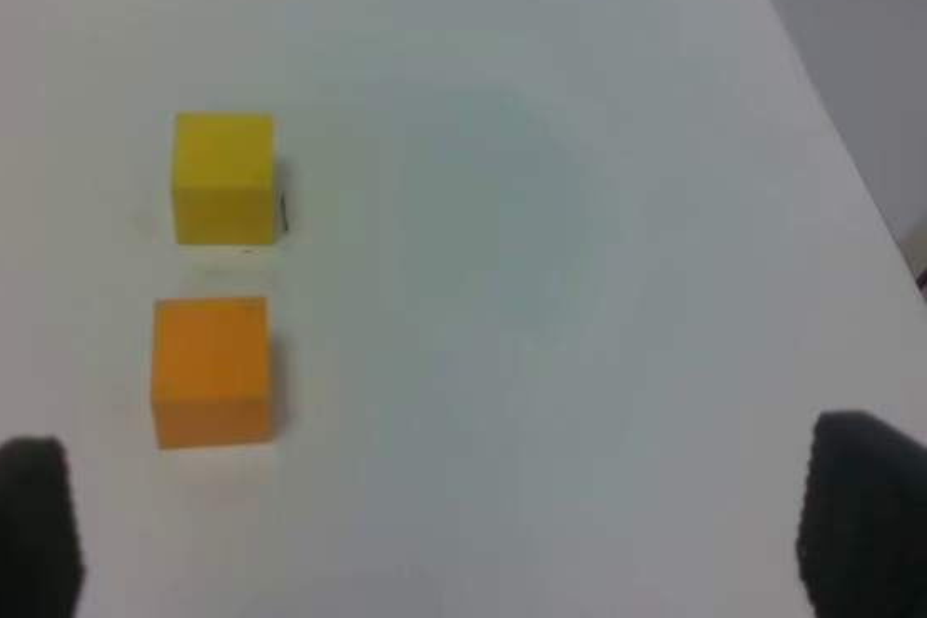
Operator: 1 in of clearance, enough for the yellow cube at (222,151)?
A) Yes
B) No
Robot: B
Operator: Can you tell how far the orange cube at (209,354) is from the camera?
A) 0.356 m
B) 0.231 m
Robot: A
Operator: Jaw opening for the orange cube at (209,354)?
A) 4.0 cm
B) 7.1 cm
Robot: A
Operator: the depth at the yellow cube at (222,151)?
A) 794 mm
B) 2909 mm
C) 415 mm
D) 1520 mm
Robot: C
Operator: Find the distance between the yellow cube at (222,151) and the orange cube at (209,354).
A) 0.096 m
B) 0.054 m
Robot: A
